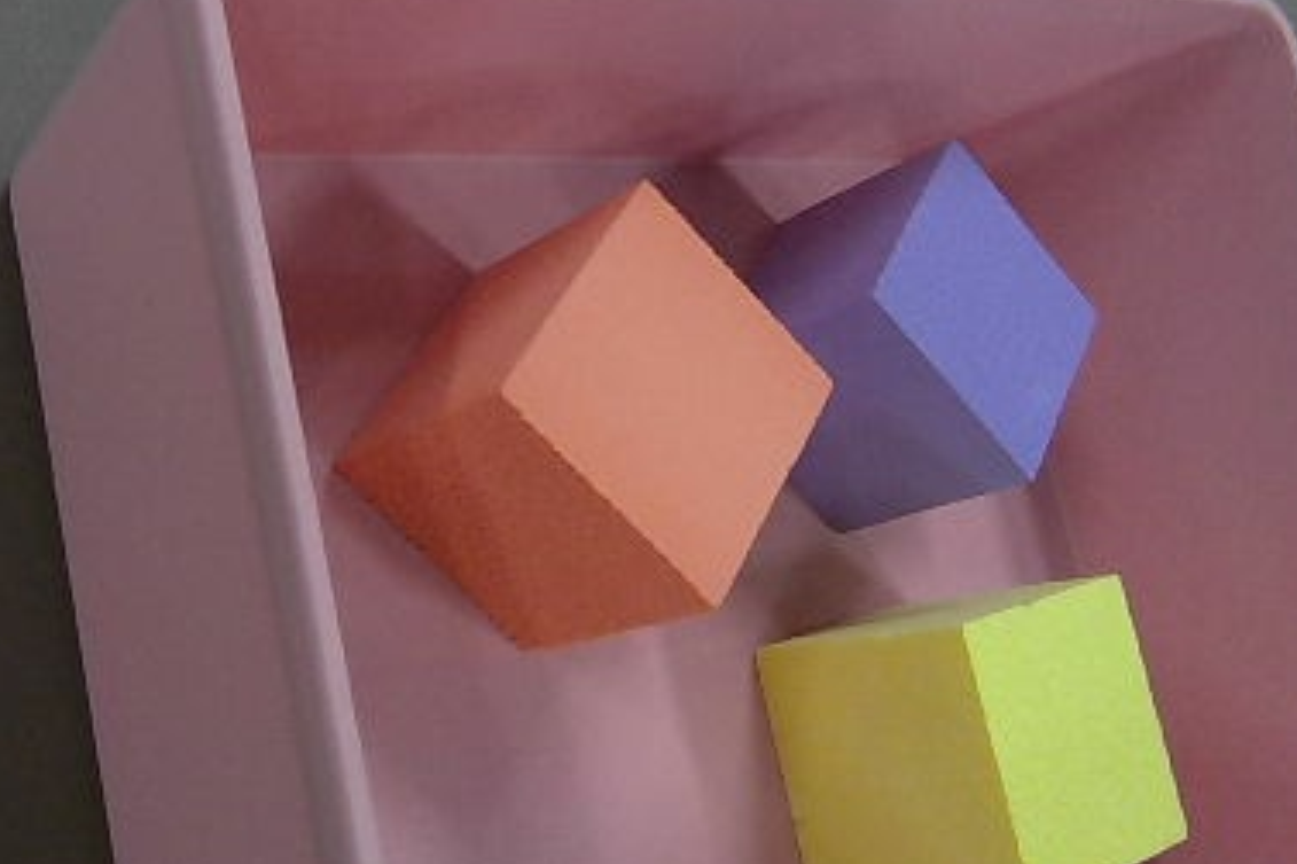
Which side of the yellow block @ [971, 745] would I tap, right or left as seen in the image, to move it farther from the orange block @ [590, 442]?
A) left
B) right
A) left
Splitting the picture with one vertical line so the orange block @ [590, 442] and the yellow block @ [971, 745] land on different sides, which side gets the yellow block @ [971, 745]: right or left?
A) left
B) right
B) right
